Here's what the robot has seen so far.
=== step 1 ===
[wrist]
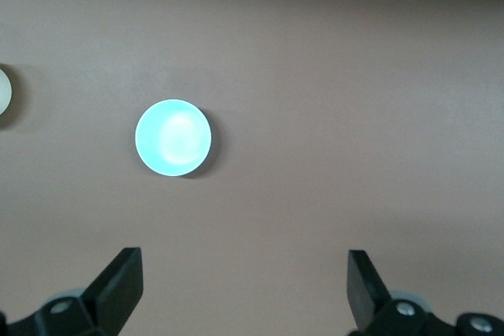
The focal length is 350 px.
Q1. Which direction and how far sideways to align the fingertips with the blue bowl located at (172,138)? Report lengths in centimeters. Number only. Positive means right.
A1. -14.9

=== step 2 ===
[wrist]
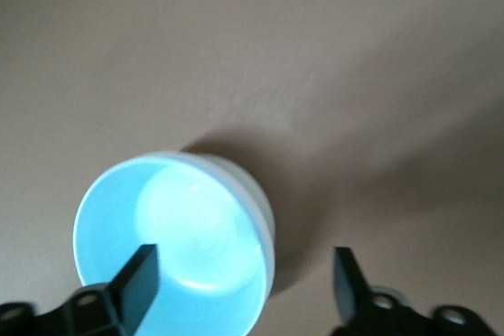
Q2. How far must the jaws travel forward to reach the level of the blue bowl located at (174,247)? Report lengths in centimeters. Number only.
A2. 7.0

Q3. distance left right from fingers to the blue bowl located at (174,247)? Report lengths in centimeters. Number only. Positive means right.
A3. -5.4

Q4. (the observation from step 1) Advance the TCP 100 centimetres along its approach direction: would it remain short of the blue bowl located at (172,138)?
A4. nope

